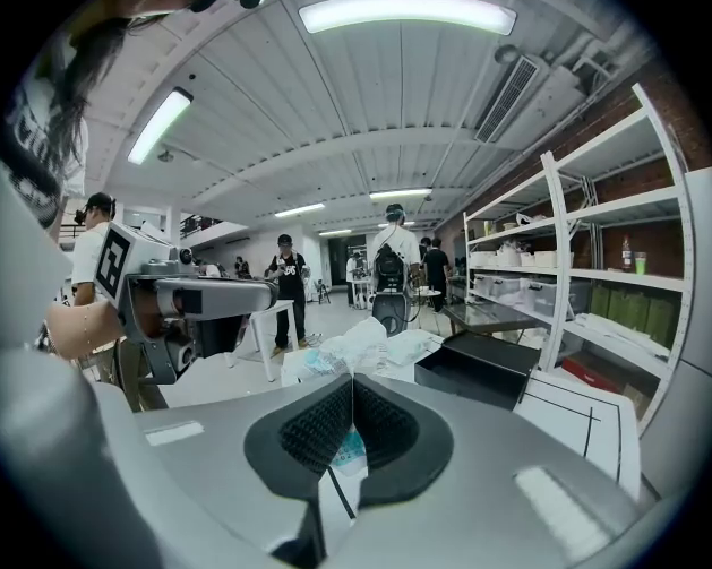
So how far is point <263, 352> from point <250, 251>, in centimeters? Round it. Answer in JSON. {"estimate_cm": 492}
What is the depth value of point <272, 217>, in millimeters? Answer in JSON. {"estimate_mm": 4505}
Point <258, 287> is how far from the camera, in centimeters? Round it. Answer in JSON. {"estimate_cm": 14}
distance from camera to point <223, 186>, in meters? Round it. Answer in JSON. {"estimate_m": 2.38}
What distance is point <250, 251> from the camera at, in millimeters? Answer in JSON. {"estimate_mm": 5239}
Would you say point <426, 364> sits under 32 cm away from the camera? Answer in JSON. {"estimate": false}
